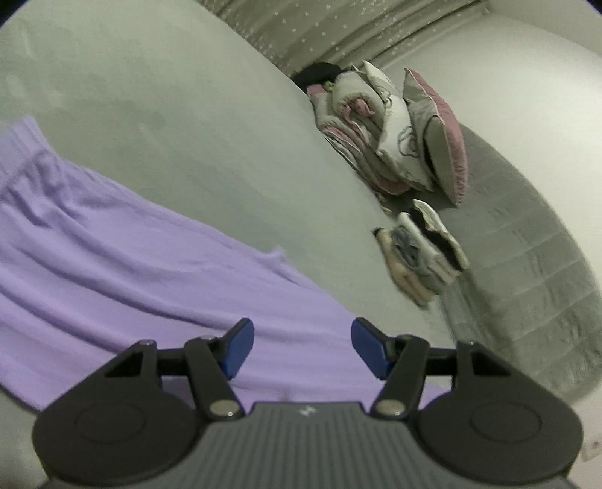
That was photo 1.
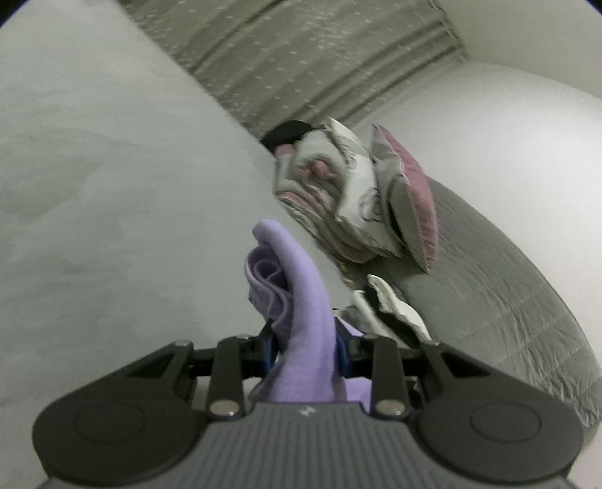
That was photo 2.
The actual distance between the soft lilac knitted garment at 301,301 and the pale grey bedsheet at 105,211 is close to 29 cm.
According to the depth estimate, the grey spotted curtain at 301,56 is 195 cm from the camera.
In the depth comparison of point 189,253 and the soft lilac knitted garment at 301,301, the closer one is the soft lilac knitted garment at 301,301.
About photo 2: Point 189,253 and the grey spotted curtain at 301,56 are 233 cm apart.
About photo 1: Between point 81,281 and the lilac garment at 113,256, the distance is 3 cm.
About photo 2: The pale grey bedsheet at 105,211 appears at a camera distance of 27 cm.
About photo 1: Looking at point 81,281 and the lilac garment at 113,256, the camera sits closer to point 81,281.
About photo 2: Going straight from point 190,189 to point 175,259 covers 20 cm.
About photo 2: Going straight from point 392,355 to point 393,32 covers 288 cm.
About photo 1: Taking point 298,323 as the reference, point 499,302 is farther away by 54 cm.
